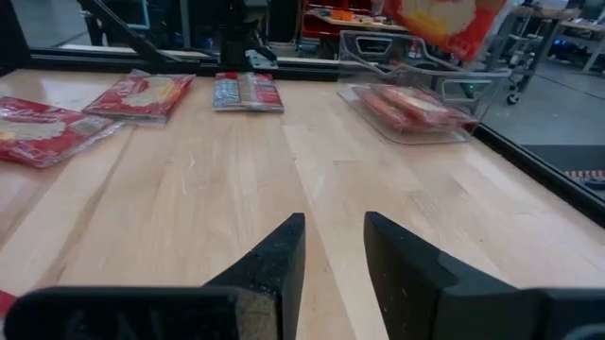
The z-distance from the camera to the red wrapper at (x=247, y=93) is 19.2 inches.
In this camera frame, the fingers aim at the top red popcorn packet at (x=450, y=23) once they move up.
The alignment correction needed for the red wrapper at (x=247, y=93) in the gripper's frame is 4.0 inches to the left and 0.1 inches up.
